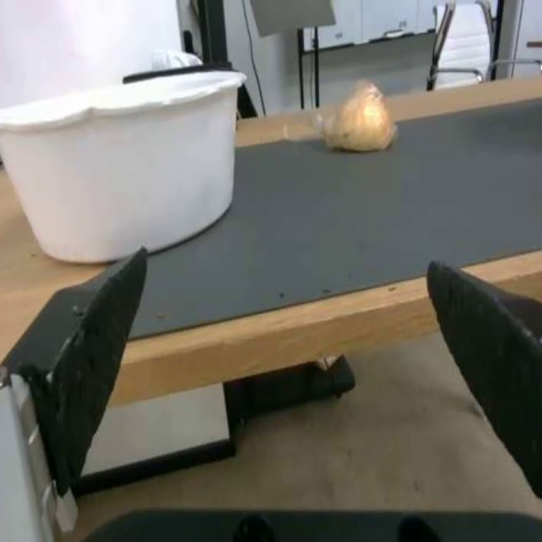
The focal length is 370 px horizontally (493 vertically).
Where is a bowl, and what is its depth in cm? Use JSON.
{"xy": [114, 170], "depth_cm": 26.5}
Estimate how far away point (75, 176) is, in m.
0.263
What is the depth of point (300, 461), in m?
1.119
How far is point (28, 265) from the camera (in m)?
0.322
